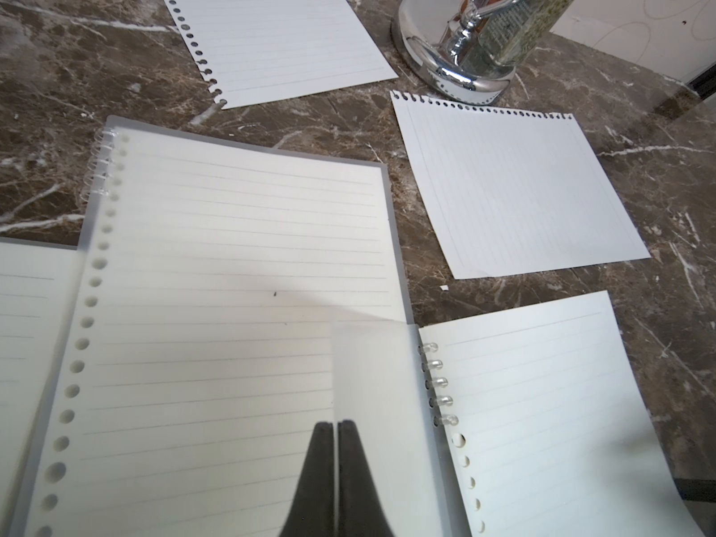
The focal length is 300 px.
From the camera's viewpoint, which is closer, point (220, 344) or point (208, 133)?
point (220, 344)

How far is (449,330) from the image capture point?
201 millimetres

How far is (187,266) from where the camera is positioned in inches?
6.31

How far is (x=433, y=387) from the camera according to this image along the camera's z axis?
18.4 cm

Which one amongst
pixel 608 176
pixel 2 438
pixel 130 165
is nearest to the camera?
pixel 2 438

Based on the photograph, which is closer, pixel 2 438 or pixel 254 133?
pixel 2 438

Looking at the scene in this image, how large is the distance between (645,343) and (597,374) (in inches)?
3.48

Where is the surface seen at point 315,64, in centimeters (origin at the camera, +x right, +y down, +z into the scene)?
(-3.9, -17.0, 26.5)

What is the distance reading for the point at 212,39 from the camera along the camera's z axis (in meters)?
0.234

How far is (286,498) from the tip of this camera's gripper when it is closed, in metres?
0.073

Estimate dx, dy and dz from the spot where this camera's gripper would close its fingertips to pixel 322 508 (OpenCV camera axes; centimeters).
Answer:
(0.1, -0.3, -3.3)

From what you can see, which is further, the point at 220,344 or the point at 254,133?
the point at 254,133

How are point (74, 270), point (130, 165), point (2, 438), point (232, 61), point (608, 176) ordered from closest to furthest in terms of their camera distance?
point (2, 438)
point (74, 270)
point (130, 165)
point (232, 61)
point (608, 176)

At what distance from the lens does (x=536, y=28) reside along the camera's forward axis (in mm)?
299

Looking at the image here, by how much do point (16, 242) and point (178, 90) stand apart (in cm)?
13.5

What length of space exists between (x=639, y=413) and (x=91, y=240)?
0.364 meters

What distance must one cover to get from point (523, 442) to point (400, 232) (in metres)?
0.144

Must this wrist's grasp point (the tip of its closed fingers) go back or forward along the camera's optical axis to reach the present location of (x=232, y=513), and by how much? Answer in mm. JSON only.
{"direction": "forward", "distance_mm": 35}

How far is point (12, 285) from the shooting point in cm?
12.8

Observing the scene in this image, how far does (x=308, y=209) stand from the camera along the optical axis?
0.665 feet

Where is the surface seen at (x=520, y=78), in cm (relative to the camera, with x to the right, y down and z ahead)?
(19.5, -21.7, 38.4)

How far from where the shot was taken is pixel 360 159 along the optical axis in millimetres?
243

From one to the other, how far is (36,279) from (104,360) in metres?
0.051

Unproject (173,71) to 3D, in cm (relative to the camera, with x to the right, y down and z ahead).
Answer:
(-13.6, -13.6, 21.0)

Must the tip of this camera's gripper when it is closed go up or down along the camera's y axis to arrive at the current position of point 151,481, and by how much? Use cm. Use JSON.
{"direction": "down", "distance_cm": 3.7}

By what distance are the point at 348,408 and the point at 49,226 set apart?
0.610ft

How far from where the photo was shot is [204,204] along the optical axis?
0.176 metres
